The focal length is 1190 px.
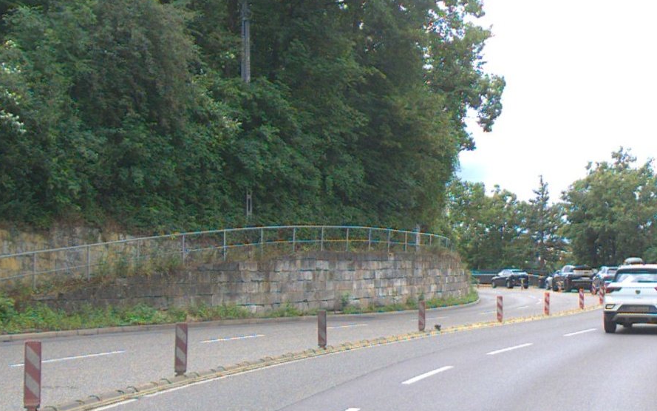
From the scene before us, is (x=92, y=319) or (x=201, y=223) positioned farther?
(x=201, y=223)

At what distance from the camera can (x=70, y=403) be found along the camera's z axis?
13.0 metres

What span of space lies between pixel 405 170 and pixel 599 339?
23718 mm

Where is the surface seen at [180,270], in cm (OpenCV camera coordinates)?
(-378, 161, 3091)

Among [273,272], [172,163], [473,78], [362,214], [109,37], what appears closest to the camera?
[109,37]

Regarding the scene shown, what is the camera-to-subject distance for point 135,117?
30372 millimetres

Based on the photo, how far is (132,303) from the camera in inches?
1134

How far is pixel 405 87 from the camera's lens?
4550cm

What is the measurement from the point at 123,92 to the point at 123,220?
10.9ft

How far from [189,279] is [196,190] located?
4184 millimetres

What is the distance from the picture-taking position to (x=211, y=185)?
114ft

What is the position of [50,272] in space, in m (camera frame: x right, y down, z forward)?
(-6.56, 1.53, 28.75)

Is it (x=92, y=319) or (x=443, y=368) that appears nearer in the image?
(x=443, y=368)

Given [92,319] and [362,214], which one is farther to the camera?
[362,214]

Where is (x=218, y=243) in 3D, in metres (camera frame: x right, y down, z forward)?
(-3.22, 1.07, 35.34)

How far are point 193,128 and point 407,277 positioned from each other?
1391 cm

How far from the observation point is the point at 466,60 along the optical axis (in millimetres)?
46214

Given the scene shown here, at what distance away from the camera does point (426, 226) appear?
56.9 m

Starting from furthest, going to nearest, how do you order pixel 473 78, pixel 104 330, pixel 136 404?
pixel 473 78, pixel 104 330, pixel 136 404

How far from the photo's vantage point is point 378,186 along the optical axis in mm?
45676

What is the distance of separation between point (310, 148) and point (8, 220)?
13741 millimetres

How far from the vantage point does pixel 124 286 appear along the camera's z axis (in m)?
28.6

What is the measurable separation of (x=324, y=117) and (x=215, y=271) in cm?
1199
